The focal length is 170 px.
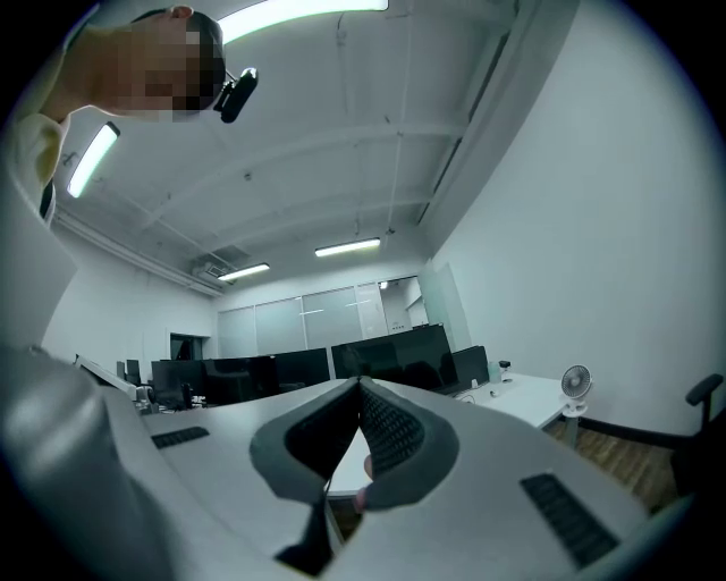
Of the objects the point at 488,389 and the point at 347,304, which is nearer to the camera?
the point at 488,389

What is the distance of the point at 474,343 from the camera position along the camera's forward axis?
2180 millimetres

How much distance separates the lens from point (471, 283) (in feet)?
7.135

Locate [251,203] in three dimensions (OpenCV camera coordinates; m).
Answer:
(-1.812, -1.483, 2.333)

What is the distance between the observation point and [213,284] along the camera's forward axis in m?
3.407

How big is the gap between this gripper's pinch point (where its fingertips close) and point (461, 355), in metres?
1.093

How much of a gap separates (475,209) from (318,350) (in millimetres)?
2366

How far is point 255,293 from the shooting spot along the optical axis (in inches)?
141.36

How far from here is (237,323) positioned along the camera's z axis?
3432mm

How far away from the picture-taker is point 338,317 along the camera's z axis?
135.56 inches

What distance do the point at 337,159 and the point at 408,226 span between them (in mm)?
2437

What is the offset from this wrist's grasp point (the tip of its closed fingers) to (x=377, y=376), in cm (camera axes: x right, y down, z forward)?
(8.8, 37.9, 74.0)

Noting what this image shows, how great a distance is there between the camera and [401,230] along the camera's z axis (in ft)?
12.738

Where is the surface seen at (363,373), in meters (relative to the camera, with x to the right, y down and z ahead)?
(0.009, 0.421, 0.853)

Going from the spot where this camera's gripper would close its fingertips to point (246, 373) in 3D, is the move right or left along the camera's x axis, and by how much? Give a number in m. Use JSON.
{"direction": "left", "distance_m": 0.665}

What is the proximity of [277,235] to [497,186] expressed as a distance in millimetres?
3730

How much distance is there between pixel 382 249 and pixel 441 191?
5.585 feet

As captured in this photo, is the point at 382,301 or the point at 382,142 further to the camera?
the point at 382,301

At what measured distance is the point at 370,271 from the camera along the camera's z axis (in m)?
3.651

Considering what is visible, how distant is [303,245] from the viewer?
3.781 m

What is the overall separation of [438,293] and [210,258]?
4806 millimetres

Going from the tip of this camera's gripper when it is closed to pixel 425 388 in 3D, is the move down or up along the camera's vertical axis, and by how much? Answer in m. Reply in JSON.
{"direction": "down", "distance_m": 0.449}

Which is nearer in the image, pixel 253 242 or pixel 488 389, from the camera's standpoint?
pixel 488 389

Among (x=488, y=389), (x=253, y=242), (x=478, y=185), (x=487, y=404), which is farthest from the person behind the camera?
(x=253, y=242)

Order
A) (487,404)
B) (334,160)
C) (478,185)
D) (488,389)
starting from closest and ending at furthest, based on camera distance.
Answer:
(487,404)
(488,389)
(478,185)
(334,160)

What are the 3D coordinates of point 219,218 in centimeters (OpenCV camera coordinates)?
(-250.4, -133.2, 235.6)

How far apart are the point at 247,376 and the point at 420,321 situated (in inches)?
134.71
